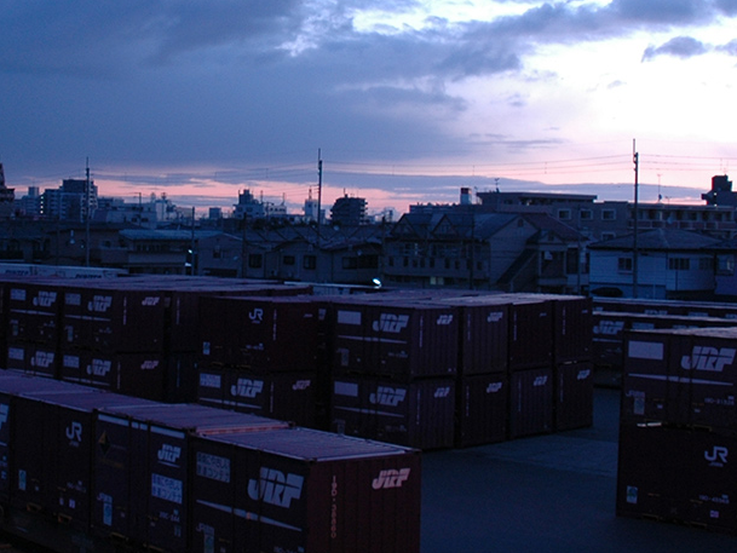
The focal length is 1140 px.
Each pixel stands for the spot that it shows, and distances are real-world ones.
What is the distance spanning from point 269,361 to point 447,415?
5.16m

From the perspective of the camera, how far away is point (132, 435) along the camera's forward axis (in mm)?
17579

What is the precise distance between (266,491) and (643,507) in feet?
38.4

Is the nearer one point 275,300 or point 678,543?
point 678,543

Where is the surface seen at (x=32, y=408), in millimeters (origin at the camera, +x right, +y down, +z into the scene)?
(-5884, 2309, 19587)

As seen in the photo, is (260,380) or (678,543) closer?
(678,543)

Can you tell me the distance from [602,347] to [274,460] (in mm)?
31975

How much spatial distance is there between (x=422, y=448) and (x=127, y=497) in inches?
571

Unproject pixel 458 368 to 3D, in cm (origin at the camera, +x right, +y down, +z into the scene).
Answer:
(233, 246, 3145)

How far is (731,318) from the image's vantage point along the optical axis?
146ft

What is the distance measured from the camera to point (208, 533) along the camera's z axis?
1621cm

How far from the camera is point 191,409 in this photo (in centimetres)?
1960

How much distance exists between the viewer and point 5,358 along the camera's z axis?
1432 inches

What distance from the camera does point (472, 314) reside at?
103 ft

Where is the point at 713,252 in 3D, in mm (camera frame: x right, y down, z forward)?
(21741, -1618, 75802)

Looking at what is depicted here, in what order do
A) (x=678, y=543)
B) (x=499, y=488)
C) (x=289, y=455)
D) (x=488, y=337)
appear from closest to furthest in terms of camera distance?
(x=289, y=455), (x=678, y=543), (x=499, y=488), (x=488, y=337)

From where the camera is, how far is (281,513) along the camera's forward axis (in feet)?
49.6

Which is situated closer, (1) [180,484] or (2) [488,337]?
(1) [180,484]

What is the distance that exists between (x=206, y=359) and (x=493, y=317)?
8001mm

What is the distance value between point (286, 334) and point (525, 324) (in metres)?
7.58

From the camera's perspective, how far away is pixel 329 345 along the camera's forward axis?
31714 mm

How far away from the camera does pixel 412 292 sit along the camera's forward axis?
1612 inches

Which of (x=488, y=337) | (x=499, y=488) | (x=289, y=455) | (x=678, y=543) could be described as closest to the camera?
(x=289, y=455)
